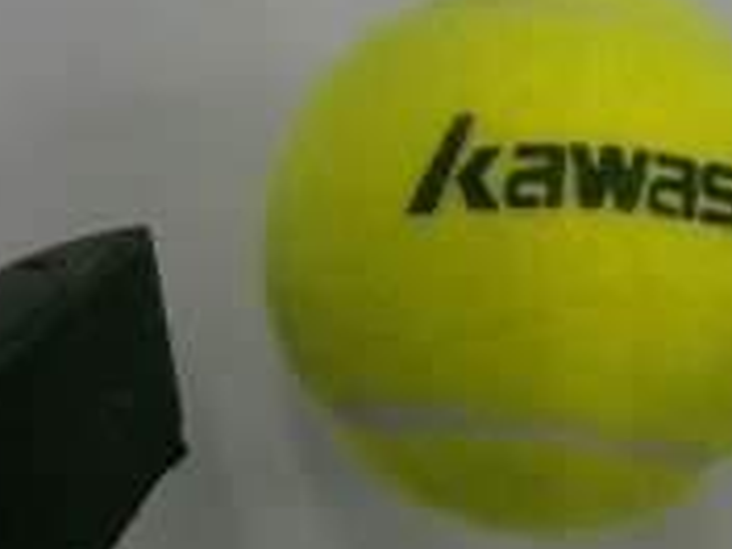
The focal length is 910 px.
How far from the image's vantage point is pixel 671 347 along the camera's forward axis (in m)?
0.081

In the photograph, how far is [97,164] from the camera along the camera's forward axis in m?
0.151

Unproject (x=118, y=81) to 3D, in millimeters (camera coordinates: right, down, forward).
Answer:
(-37, -30, 151)

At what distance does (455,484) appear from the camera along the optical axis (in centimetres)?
9.2

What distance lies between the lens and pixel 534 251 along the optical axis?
7.9 centimetres

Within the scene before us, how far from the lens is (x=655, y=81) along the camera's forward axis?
81mm

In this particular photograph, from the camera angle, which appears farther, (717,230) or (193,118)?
(193,118)

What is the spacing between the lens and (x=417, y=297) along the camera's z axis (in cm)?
8.4

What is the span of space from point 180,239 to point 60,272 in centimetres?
6.5

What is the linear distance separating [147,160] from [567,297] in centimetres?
8.9

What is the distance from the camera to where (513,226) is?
0.080 meters

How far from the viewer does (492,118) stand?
0.082 metres

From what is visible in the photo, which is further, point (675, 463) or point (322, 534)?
point (322, 534)

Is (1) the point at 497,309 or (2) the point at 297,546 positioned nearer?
(1) the point at 497,309

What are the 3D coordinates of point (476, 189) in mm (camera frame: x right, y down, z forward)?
(10, -8, 81)

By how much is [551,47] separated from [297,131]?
0.100 feet

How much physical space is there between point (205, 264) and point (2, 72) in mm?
43

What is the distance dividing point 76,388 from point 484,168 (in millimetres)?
39

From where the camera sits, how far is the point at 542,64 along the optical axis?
3.25 inches

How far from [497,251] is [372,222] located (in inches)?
0.50

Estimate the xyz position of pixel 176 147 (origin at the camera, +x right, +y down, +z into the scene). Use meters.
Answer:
(-0.028, -0.020, 0.149)
